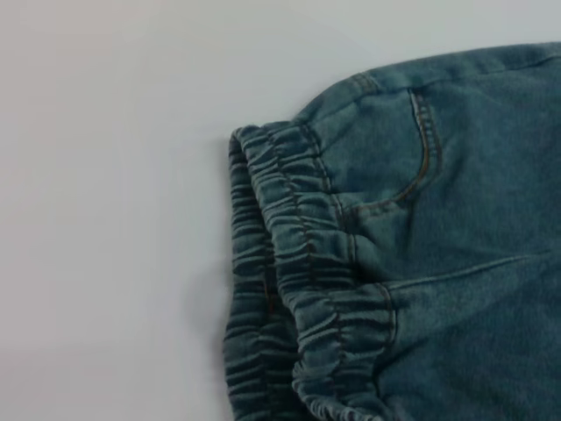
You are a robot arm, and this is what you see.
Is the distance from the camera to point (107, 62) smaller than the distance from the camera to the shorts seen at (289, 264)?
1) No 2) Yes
1

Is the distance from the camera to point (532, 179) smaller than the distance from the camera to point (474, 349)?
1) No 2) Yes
1

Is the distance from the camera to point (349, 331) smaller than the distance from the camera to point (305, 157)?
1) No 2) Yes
2

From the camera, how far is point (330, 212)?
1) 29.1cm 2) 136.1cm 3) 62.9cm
1

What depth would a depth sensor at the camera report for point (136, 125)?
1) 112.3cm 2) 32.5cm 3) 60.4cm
2

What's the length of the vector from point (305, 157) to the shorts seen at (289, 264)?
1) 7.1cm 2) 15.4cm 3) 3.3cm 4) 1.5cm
1

